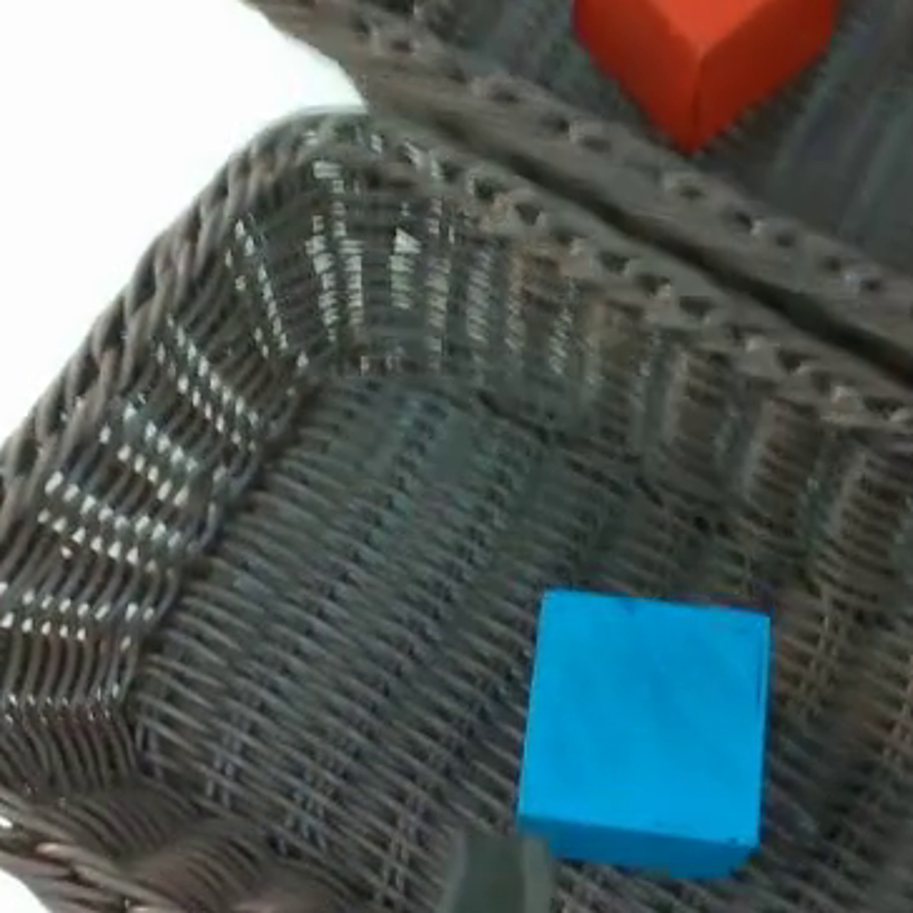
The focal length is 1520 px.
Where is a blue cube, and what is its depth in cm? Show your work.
Location: (648, 691)
Endpoints: (528, 724), (763, 749)
Size in the image = √((763 - 528)² + (749 - 724)²) = 236 px
True size ≈ 4.8 cm
Distance = focal length · true size / size in the image = 1520 · 4.8 / 236 = 30.9 cm
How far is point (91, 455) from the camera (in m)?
0.354
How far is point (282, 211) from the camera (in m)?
0.370
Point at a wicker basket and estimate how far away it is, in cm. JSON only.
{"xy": [204, 658], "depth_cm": 37.8}
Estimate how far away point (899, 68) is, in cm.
42.1
